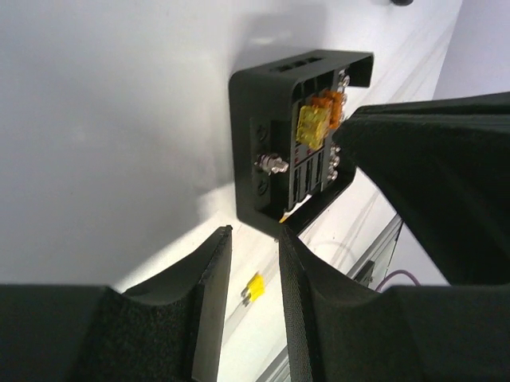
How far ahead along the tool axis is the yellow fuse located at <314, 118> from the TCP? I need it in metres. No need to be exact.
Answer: Counting only the direction the gripper points, the yellow fuse located at <314, 118> is ahead of the jaw tips by 0.04 m.
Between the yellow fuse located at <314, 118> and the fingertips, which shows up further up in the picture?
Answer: The yellow fuse located at <314, 118> is further up in the picture.
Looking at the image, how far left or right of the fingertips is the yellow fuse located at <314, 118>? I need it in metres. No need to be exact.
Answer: Measured sideways from the fingers, the position of the yellow fuse located at <314, 118> is 0.03 m to the right.
